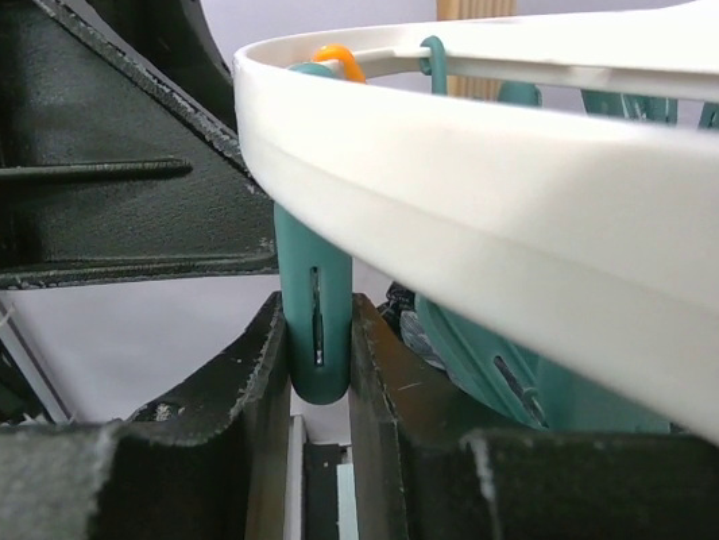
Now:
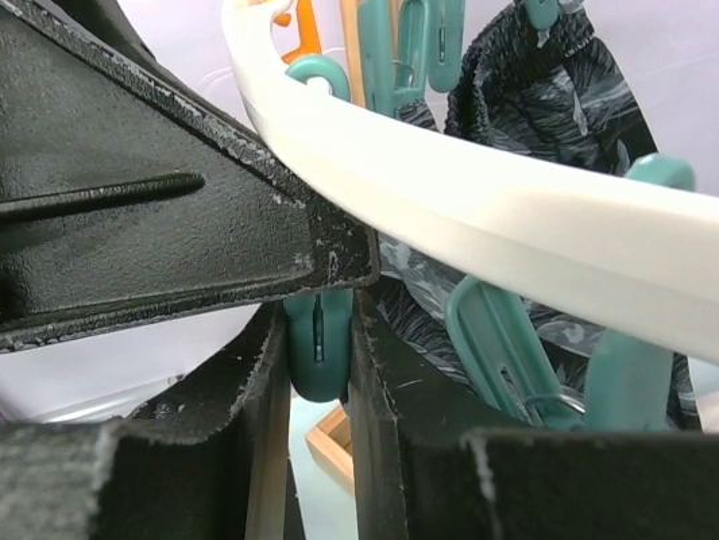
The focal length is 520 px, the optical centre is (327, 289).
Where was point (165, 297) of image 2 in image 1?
moved
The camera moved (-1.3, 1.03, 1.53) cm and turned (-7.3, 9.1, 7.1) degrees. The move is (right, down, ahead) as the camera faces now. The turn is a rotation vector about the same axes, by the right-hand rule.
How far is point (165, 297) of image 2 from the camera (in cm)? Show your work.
Same point in image 1: it moved, so can't triangulate
Depth by eye ≈ 10.5 cm
